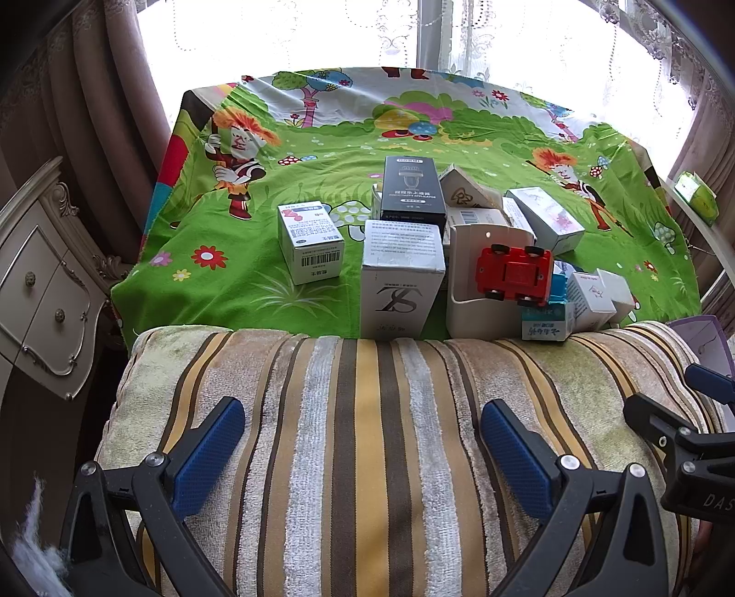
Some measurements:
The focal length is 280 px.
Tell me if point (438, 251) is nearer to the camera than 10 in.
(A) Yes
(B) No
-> A
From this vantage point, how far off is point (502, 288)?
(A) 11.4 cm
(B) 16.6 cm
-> B
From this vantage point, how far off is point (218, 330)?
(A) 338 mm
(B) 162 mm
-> B
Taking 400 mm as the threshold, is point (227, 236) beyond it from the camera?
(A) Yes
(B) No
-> B
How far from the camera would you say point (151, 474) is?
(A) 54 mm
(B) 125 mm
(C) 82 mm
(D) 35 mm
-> A
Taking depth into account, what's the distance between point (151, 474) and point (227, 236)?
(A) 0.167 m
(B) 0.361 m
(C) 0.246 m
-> C
